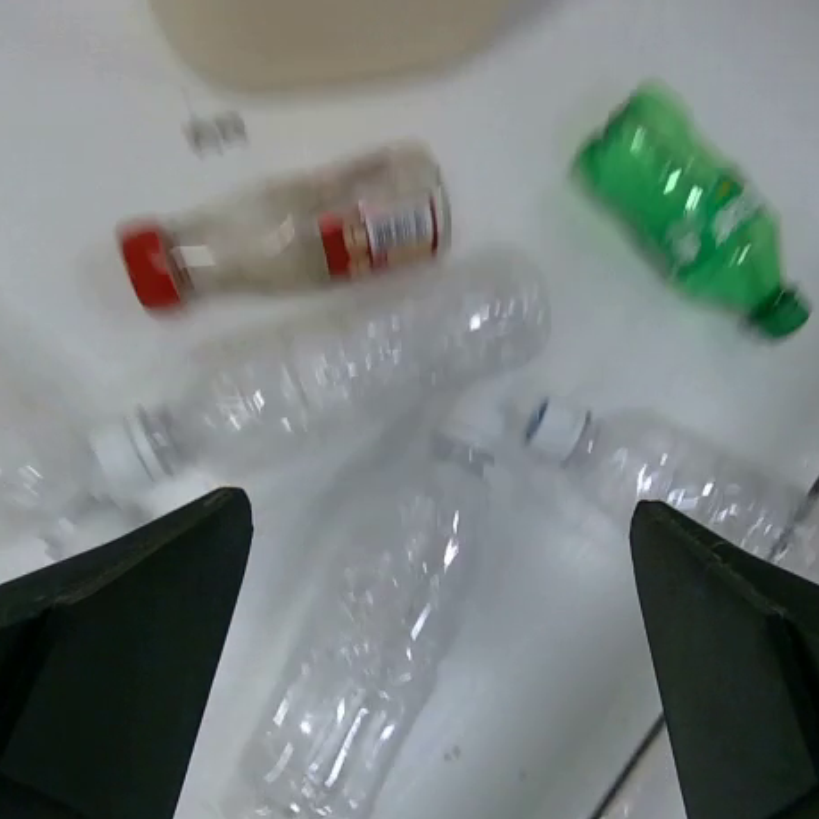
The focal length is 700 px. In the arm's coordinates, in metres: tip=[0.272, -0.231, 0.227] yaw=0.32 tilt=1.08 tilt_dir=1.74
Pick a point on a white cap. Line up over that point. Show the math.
White cap: at (555, 429)
Spot straight below the gripper: (340, 537)
Offset right in the picture: about 0.100 m
Offset up in the picture: about 0.054 m
Picture right, in the arm's axes = (cos(yaw), sin(yaw)) = (cos(0.32), sin(0.32)) = (0.949, 0.315)
Picture up, in the arm's axes = (-sin(yaw), cos(yaw)) = (-0.315, 0.949)
Move = offset right * picture right + offset up * picture up = 0.100 * (0.949, 0.315) + 0.054 * (-0.315, 0.949) = (0.078, 0.083) m
Target = tip + move = (0.272, -0.231) + (0.078, 0.083) = (0.350, -0.148) m
Length of the move = sqrt(0.078^2 + 0.083^2) = 0.114 m
Already lined up (within 0.02 m)? 0.114 >= 0.02, so no
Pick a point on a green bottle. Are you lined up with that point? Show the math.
Green bottle: at (686, 202)
Spot straight below the gripper: (340, 537)
Offset right in the picture: about 0.171 m
Offset up in the picture: about 0.178 m
Picture right, in the arm's axes = (cos(yaw), sin(yaw)) = (cos(0.32), sin(0.32)) = (0.949, 0.315)
Picture up, in the arm's axes = (-sin(yaw), cos(yaw)) = (-0.315, 0.949)
Move = offset right * picture right + offset up * picture up = 0.171 * (0.949, 0.315) + 0.178 * (-0.315, 0.949) = (0.106, 0.223) m
Target = tip + move = (0.272, -0.231) + (0.106, 0.223) = (0.378, -0.008) m
Length of the move = sqrt(0.106^2 + 0.223^2) = 0.247 m
Lined up (within 0.02 m)? 0.247 >= 0.02, so no
